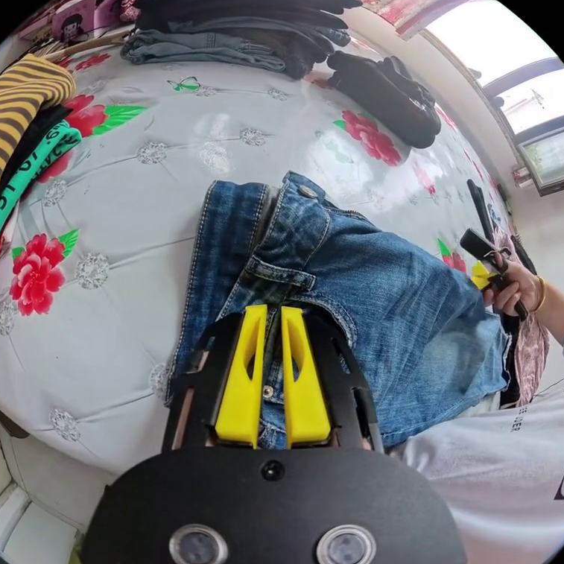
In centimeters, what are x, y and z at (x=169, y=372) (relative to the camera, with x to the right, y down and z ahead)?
(-10.1, 7.8, 16.0)

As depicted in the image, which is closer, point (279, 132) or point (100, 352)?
point (100, 352)

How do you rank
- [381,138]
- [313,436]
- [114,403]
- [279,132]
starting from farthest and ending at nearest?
1. [381,138]
2. [279,132]
3. [114,403]
4. [313,436]

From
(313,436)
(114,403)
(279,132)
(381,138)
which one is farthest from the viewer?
(381,138)

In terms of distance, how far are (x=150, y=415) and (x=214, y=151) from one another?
297 mm

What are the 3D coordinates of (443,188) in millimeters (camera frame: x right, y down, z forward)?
(478, -293, 487)

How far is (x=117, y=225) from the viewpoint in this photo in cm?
17.0

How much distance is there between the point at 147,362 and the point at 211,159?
0.232 metres

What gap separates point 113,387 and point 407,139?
719 millimetres

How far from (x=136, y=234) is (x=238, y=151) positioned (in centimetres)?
16.1

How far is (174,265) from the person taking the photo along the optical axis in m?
0.185

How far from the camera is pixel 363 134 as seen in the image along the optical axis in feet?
1.200

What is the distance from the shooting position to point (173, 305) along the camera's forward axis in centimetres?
17.7

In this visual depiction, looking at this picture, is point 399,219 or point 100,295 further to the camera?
point 399,219

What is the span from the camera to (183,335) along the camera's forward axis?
0.557 feet

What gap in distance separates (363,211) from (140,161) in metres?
0.310

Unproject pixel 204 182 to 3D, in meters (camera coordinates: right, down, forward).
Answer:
(-0.085, -0.113, 0.215)

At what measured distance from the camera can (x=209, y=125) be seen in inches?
9.20

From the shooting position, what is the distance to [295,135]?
0.286m

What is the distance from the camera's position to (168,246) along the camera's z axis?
0.187 m

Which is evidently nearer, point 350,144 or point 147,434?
point 147,434

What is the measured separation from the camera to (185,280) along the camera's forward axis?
187 mm

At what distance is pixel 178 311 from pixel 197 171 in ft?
0.519
